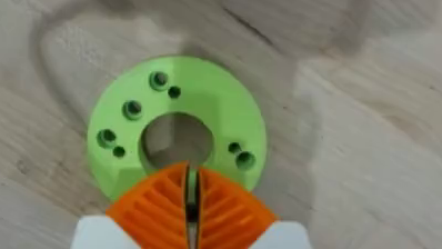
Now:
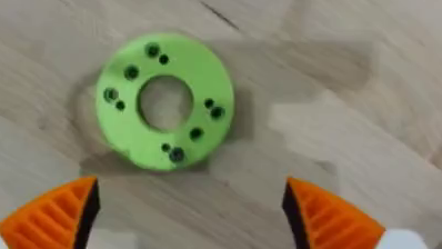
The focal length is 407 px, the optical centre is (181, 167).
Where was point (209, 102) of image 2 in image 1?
[234, 146]
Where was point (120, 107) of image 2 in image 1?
[119, 152]
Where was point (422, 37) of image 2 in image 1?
out of view
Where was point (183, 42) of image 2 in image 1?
[200, 69]
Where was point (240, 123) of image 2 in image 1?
[272, 163]
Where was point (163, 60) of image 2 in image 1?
[174, 94]
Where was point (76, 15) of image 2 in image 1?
[58, 29]
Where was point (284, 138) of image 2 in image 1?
[328, 180]
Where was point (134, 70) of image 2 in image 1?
[136, 108]
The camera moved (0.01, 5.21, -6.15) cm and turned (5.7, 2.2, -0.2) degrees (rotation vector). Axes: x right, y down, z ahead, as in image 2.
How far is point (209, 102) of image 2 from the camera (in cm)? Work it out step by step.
In image 1: (234, 146)
Lens distortion: small
Corrected for the turn = (234, 146) rotated by (-5.7, -2.2, 0.2) degrees = (218, 187)
Shift in y = 187 − 102 = 85 px
Pixels from centre = 187 − 167 = 20 px
Depth = (focal length × move down − pixels from centre × move ahead) ÷ shift = (407 × 5.21 − 20 × (-6.15)) ÷ 85 = (2120.47 − (-123)) ÷ 85 = 2243.47 ÷ 85 = 26.4 cm
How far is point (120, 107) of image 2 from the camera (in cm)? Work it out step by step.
In image 1: (119, 152)
Lens distortion: small
Corrected for the turn = (119, 152) rotated by (-5.7, -2.2, 0.2) degrees = (103, 192)
Shift in y = 192 − 107 = 85 px
Pixels from centre = 192 − 167 = 25 px
Depth = (focal length × move down − pixels from centre × move ahead) ÷ shift = (407 × 5.21 − 25 × (-6.15)) ÷ 85 = (2120.47 − (-153.75)) ÷ 85 = 2274.22 ÷ 85 = 26.8 cm
